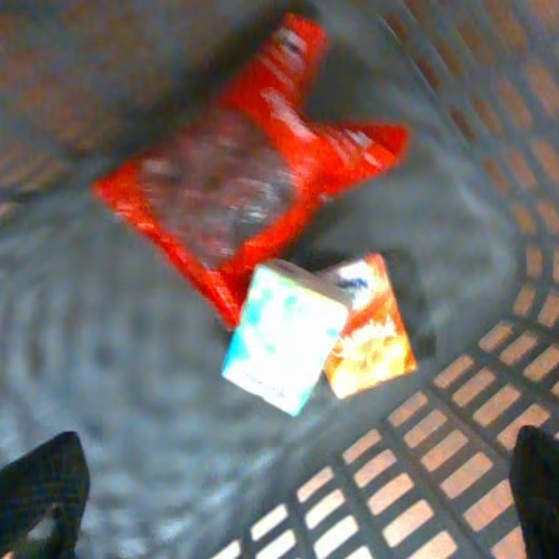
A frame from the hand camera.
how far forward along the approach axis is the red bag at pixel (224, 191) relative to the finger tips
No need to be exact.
7 inches.
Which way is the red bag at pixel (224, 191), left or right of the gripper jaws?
Left.
